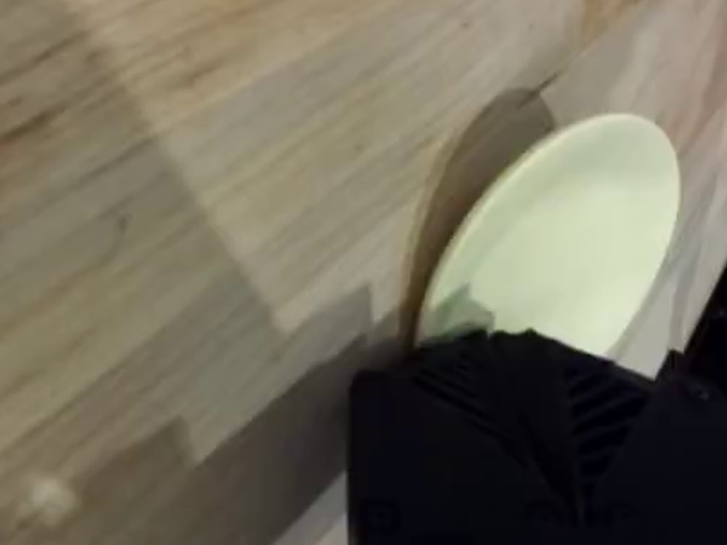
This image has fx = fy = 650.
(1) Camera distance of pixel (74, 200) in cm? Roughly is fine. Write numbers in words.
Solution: nine centimetres
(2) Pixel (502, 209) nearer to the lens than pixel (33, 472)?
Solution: no
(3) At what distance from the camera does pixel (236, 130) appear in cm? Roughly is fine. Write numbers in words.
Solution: twelve centimetres
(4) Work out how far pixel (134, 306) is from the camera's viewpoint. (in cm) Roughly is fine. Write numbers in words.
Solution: eleven centimetres
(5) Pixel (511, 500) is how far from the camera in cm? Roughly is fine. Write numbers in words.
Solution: thirteen centimetres
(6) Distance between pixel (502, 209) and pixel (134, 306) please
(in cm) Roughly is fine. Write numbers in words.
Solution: eleven centimetres
